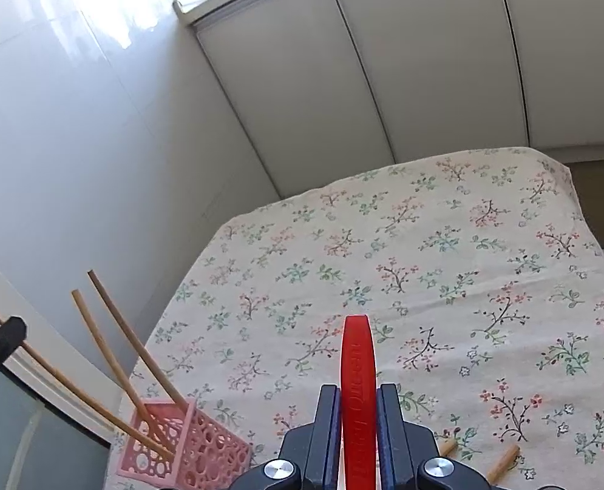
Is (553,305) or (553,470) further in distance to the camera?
(553,305)

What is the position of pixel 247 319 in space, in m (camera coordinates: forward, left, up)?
(0.489, 0.074, -0.097)

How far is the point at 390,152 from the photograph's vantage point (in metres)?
1.061

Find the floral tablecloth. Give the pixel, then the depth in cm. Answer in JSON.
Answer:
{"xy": [462, 268], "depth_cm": 39.6}

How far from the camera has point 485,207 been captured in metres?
0.453

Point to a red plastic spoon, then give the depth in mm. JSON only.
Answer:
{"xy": [359, 359], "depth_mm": 120}

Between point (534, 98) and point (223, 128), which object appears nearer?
point (534, 98)

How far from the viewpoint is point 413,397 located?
30.3cm

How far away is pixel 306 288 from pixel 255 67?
772mm

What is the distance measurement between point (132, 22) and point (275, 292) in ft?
2.510

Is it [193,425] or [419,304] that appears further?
[419,304]

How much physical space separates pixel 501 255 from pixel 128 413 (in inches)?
20.28

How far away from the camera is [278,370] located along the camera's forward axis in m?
0.400

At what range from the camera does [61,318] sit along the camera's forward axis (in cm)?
51.5

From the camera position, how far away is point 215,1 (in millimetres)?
852

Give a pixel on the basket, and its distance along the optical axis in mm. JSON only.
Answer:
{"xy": [189, 447], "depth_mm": 256}

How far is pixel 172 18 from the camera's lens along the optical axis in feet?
2.814

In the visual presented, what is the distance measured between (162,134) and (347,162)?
1.822ft

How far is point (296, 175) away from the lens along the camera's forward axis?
3.936ft

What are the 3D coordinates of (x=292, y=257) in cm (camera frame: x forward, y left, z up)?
(54.8, 1.3, -1.8)
